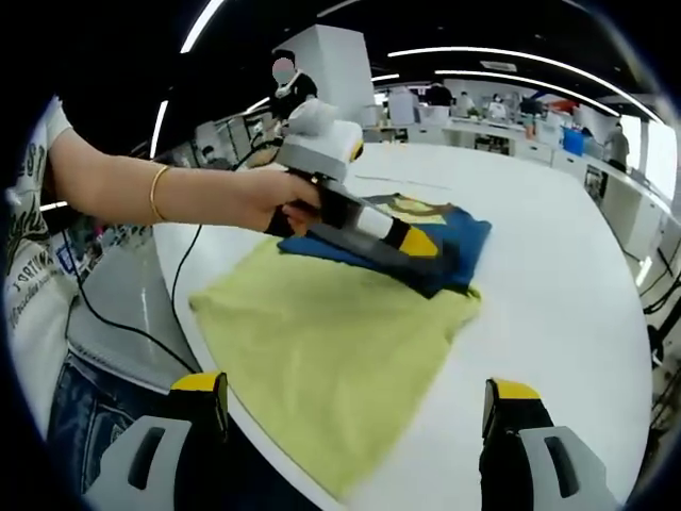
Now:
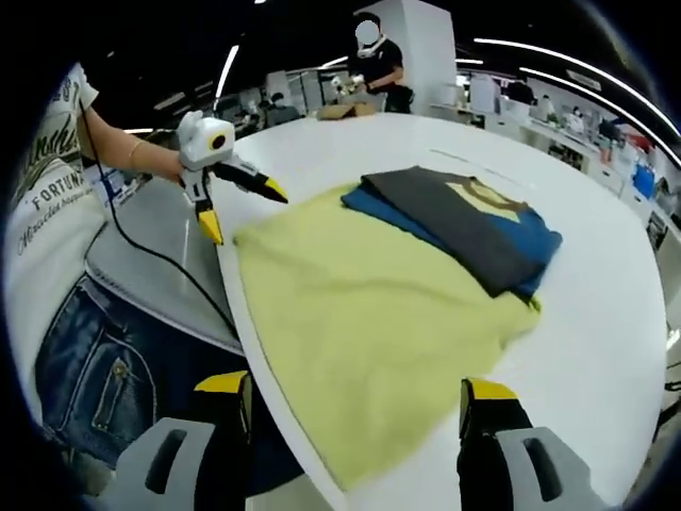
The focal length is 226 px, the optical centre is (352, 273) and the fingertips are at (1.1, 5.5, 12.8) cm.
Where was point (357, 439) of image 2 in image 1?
[337, 451]
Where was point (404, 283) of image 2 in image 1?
[346, 308]
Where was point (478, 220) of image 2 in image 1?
[405, 233]
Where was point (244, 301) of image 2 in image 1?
[209, 356]
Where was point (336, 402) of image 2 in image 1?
[309, 424]
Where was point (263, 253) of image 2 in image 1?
[217, 310]
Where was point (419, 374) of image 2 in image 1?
[376, 383]
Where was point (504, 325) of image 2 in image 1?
[446, 320]
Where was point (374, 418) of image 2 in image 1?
[347, 431]
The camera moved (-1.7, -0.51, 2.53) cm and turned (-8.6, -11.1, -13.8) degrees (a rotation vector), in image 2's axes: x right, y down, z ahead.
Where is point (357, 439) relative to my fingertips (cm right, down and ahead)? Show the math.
Same point in image 1: (337, 451)
Lens distortion: too large to triangulate
Depth by eye ≈ 12.8 cm
Right of the camera ≈ 0.4 cm
Down from the camera ≈ 11.6 cm
Offset = (right, down, depth) − fingertips = (0.4, 11.6, 12.8) − (1.1, 5.5, 12.8) = (-0.7, 6.1, 0.0) cm
Between the fingers? no
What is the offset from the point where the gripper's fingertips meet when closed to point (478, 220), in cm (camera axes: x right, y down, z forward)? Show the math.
Same point in image 1: (405, 233)
Lens distortion: too large to triangulate
Depth by eye ≈ 27.9 cm
Right of the camera ≈ 17.8 cm
Down from the camera ≈ -7.5 cm
Offset = (right, down, depth) − fingertips = (17.8, -7.5, 27.9) − (1.1, 5.5, 12.8) = (16.7, -13.0, 15.1) cm
Between the fingers? no
